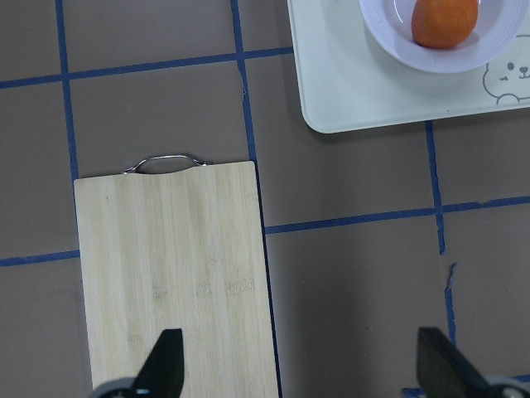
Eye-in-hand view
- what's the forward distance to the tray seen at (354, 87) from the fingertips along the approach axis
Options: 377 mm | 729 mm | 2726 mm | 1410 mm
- 377 mm
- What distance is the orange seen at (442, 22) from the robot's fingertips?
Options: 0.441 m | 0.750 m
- 0.441 m
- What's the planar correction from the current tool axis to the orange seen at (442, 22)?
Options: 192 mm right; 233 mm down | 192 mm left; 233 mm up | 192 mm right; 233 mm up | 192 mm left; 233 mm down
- 192 mm right; 233 mm up
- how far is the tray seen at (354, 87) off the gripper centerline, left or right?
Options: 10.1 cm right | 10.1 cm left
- 10.1 cm right
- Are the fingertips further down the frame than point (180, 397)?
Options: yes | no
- no
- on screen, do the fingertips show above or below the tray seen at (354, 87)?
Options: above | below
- below
